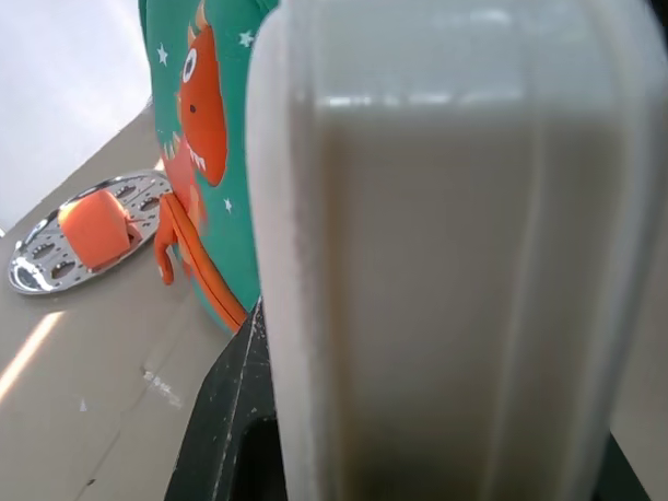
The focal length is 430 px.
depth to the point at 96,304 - 448 millimetres
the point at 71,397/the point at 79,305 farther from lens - the point at 79,305
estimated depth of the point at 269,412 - 61 millimetres
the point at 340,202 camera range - 53 millimetres
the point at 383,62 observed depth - 52 millimetres
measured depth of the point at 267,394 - 64 millimetres
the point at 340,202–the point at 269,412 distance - 32 millimetres
